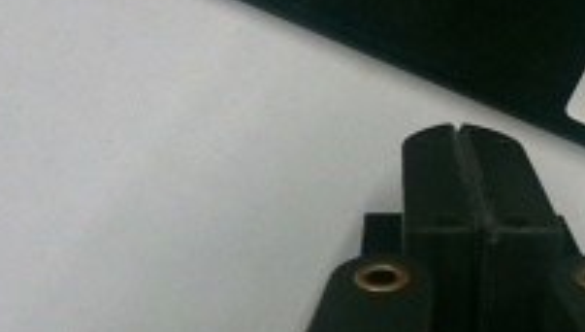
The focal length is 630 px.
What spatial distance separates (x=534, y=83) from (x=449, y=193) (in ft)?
0.150

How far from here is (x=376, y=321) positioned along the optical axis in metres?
0.066

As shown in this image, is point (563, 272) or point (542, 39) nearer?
point (563, 272)

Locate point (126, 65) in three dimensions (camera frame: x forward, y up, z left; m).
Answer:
(0.140, 0.020, 0.033)

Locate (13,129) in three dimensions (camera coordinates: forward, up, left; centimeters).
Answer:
(13.6, 0.7, 5.3)

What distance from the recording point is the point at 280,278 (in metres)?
0.110

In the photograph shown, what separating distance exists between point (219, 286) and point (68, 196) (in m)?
0.035

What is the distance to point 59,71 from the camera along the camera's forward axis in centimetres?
14.2

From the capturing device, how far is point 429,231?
0.249 ft

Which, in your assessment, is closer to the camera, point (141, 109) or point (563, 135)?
point (563, 135)

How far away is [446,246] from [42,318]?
73 millimetres

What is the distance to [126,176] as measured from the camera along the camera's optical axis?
0.126 meters

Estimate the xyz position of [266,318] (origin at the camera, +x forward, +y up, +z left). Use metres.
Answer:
(0.107, -0.026, 0.004)

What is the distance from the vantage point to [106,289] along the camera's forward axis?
0.115 m

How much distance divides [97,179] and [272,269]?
0.039 metres

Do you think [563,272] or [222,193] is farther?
[222,193]

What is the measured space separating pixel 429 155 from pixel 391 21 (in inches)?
1.79

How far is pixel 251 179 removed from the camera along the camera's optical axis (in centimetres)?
12.1

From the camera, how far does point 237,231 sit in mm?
116

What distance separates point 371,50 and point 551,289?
0.072 m

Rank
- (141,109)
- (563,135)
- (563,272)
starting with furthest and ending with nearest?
(141,109)
(563,135)
(563,272)

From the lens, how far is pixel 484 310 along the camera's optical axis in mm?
76

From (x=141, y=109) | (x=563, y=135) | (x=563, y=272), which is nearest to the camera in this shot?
(x=563, y=272)
